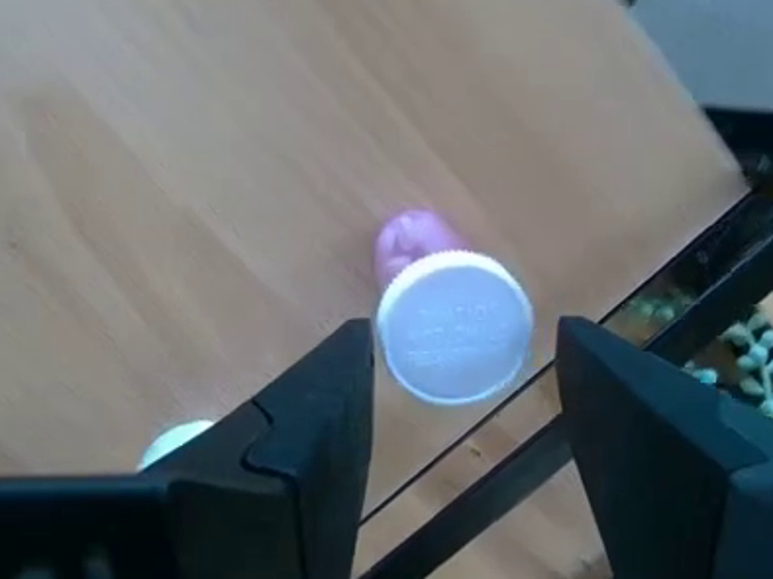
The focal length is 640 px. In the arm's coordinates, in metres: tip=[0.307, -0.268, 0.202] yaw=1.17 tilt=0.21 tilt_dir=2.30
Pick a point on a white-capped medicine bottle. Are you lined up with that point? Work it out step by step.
White-capped medicine bottle: pixel (454, 330)
Going straight down, the gripper lands at: (478, 342)
Gap right in the picture ≈ -0.005 m
Gap up in the picture ≈ 0.003 m
Picture right, in the arm's axes = (cos(yaw), sin(yaw)) = (cos(1.17), sin(1.17)) = (0.390, 0.921)
Picture up, in the arm's axes = (-sin(yaw), cos(yaw)) = (-0.921, 0.390)
Move = gap right × picture right + gap up × picture up = -0.005 × (0.390, 0.921) + 0.003 × (-0.921, 0.390) = (-0.005, -0.003) m
Target = tip + move = (0.307, -0.268) + (-0.005, -0.003) = (0.302, -0.271) m
Distance to move = √((-0.005)² + (-0.003)²) = 0.006 m
Lined up (within 0.02 m)? 0.006 < 0.02, so yes
